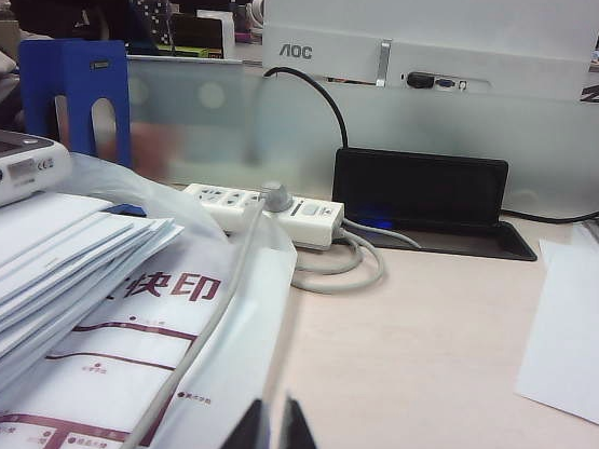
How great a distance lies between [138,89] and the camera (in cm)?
67.5

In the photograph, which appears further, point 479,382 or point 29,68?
point 29,68

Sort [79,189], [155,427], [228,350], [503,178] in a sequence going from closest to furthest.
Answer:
[155,427]
[228,350]
[79,189]
[503,178]

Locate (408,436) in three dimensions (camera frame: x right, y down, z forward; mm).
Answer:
(72, 140, 324)

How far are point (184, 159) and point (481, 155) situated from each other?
42.3 centimetres

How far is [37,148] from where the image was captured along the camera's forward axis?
1.458 feet

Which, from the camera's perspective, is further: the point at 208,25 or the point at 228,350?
the point at 208,25

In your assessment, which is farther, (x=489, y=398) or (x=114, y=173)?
(x=114, y=173)

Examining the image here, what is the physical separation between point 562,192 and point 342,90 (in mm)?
345

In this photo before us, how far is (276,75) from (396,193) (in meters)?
0.227

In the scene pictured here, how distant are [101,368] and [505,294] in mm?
376

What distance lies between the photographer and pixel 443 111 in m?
0.652

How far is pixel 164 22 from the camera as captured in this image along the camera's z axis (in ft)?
2.541

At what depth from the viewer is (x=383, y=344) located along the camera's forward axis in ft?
1.345

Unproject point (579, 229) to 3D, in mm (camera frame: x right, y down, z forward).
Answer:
(383, 7, 657)

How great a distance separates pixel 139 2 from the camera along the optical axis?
0.760 meters

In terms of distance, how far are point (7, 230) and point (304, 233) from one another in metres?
0.272

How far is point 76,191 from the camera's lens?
550mm

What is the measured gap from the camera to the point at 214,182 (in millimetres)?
726

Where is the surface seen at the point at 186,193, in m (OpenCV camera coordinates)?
(-0.128, -0.035, 0.562)

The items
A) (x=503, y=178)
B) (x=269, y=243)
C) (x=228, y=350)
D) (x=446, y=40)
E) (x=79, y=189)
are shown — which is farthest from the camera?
(x=446, y=40)

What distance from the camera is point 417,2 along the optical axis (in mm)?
758

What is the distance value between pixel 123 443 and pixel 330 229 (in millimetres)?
302
